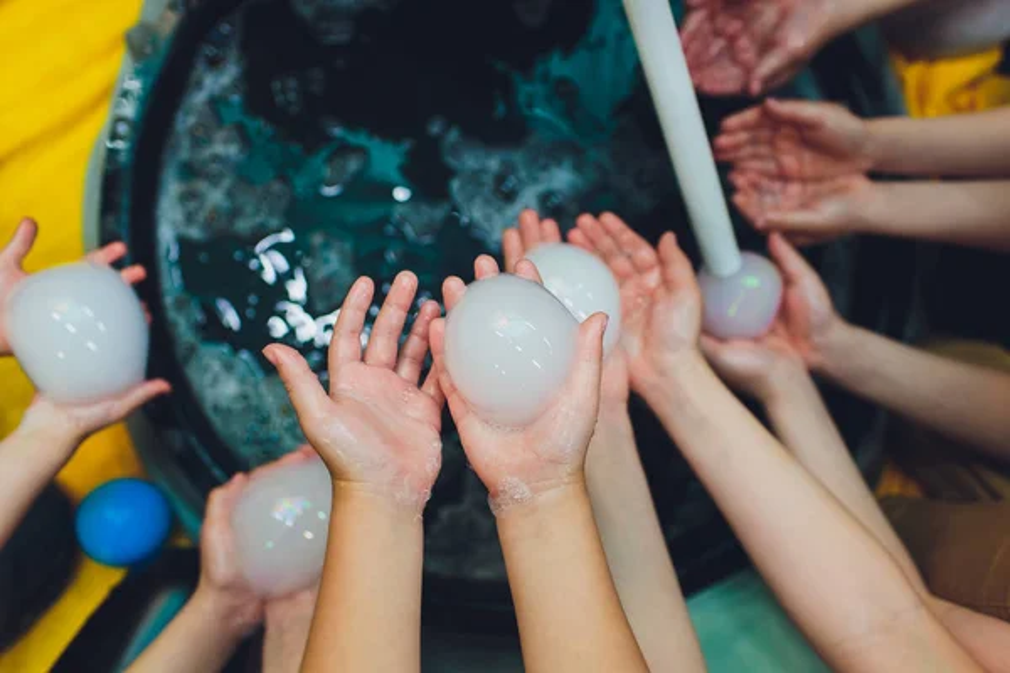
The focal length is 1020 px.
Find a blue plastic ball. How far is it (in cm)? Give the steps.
Pixel: (123, 522)
Endpoints: (78, 540), (167, 503)
Apparent size = √((167 − 78)² + (540 − 503)²) = 96 px
True size ≈ 7.0 cm
Depth = focal length × true size / apparent size = 1020 × 7.0 / 96 = 74.4 cm
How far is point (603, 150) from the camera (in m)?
0.887
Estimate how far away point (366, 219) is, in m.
0.851
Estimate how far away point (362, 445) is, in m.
0.522
